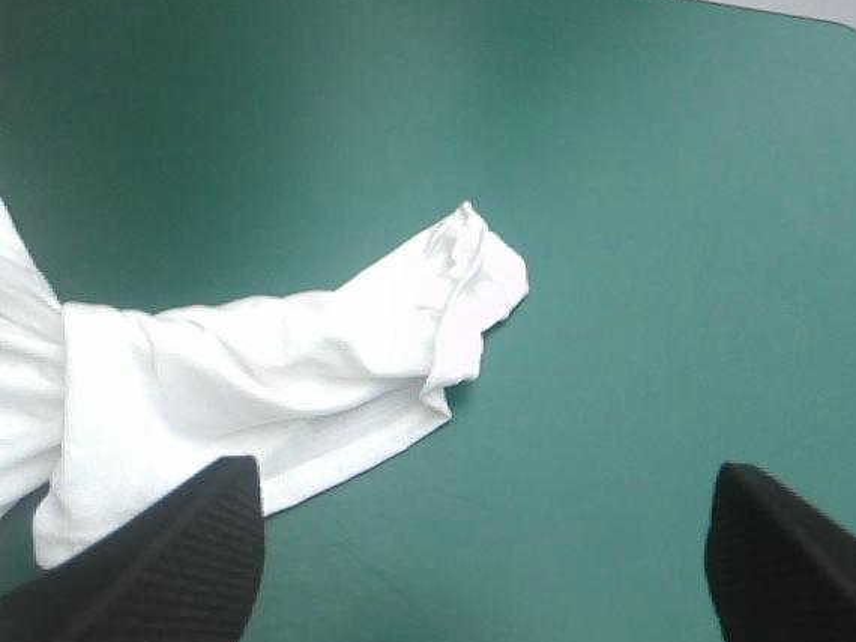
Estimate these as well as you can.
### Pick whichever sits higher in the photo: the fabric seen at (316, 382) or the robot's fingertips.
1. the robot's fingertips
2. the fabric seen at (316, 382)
2

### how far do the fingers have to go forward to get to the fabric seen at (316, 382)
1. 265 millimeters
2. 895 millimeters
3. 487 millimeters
1

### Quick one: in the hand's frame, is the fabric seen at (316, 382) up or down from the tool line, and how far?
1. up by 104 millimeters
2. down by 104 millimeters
2

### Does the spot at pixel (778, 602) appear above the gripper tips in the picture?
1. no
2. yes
1

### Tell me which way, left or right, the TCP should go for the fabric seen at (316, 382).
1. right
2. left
2

